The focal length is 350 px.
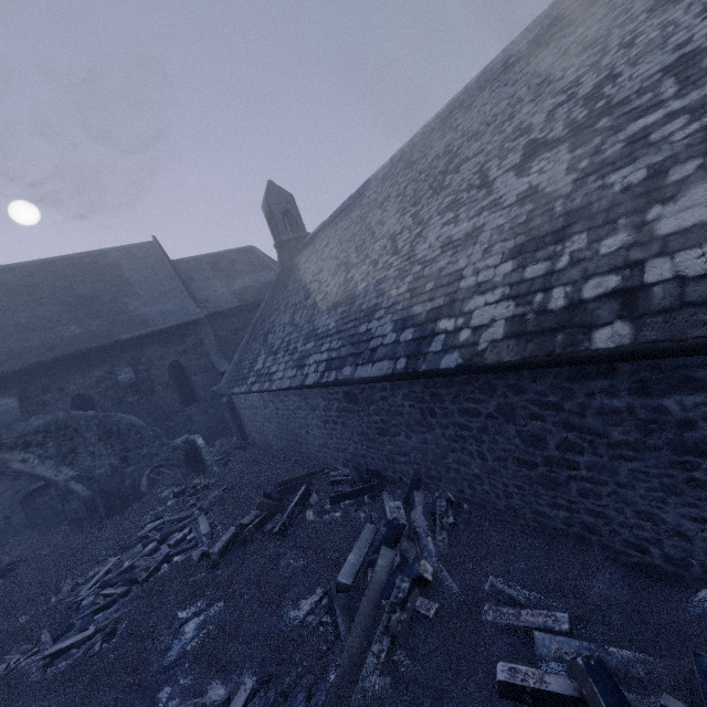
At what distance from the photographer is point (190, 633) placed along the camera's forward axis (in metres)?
5.86

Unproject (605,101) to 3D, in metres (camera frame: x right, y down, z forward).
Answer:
(3.65, -3.65, 5.11)

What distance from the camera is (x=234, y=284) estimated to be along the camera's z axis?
73.8ft

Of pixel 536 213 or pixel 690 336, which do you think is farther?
pixel 536 213

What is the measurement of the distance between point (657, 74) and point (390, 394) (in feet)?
19.3

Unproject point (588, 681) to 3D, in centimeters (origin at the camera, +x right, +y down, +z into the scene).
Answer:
(184, 257, 277)

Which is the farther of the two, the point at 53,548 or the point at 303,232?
the point at 303,232

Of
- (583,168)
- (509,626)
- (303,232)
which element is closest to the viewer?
(509,626)

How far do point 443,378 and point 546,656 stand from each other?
3331 mm

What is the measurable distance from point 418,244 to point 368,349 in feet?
8.41

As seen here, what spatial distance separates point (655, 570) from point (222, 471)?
12.8 meters

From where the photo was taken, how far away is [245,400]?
15.6 meters

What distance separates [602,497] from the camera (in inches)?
162

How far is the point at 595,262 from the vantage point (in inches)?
154

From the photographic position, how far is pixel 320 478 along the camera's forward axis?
9500 millimetres

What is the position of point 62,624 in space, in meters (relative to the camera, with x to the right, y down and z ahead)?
(-6.18, 5.75, 7.50)

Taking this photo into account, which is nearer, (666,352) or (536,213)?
(666,352)

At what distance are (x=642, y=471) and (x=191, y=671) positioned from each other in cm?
613

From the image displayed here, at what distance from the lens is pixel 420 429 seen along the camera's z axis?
6.40m

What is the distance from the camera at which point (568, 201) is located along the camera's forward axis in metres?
4.67

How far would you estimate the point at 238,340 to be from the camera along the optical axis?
21.2 metres

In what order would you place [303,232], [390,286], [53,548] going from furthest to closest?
[303,232] > [53,548] > [390,286]

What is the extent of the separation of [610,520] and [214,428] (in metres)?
18.9
